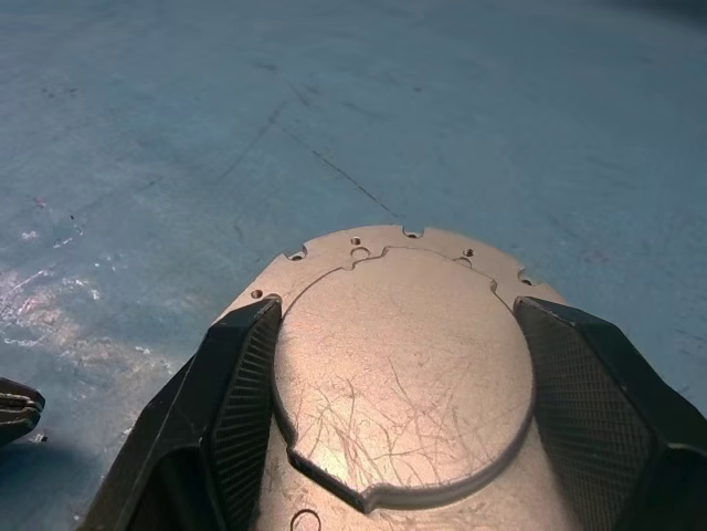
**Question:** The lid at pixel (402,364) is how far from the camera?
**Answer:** 9.5 centimeters or so.

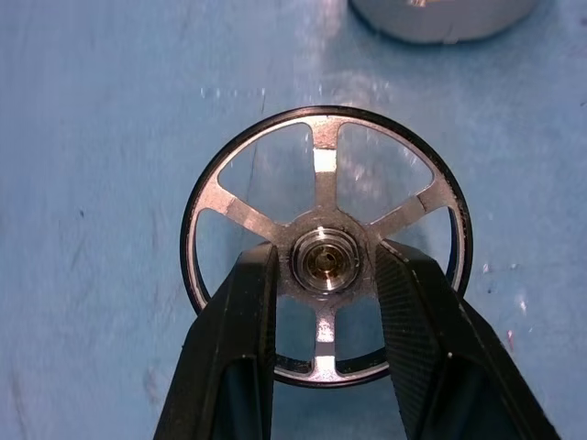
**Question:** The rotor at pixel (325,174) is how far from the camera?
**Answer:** 11.0 centimeters or so.

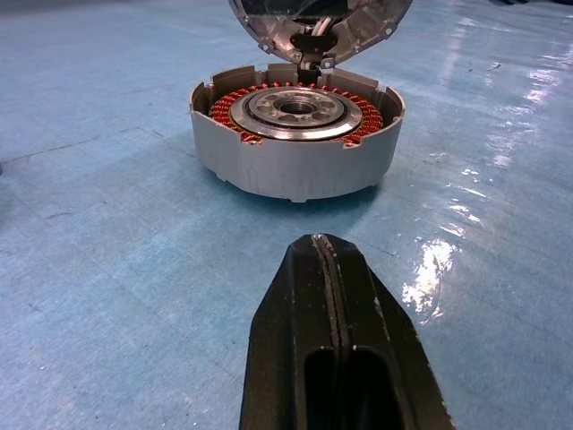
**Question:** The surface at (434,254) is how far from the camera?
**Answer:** 14.0 centimeters or so.

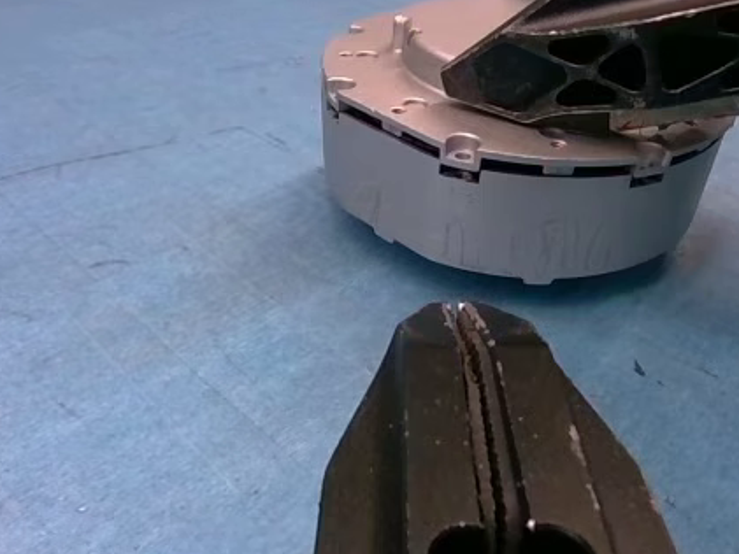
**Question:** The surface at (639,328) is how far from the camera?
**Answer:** 14.9 centimeters or so.

